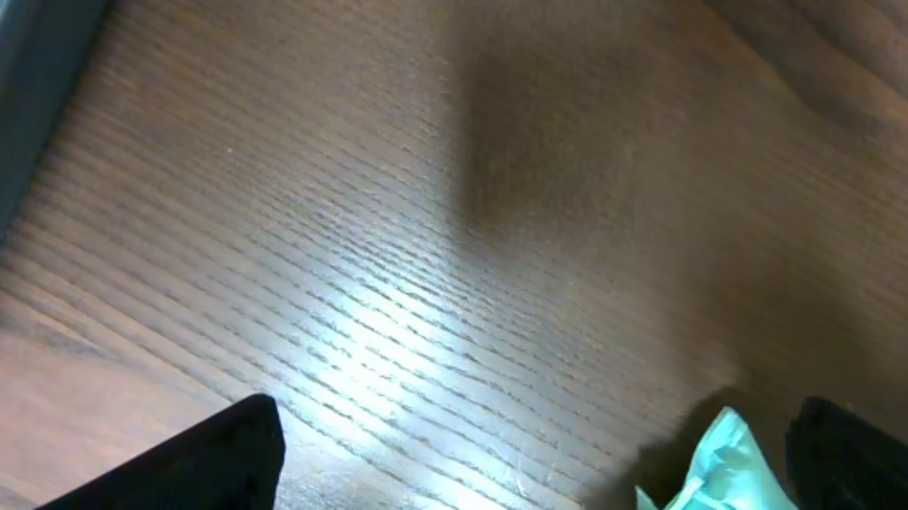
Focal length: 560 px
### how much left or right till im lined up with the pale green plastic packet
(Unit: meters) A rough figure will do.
right 0.07 meters

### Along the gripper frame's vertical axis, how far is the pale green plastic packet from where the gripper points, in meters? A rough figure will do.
down 0.09 meters

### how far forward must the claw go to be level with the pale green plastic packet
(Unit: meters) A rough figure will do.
approximately 0.05 meters

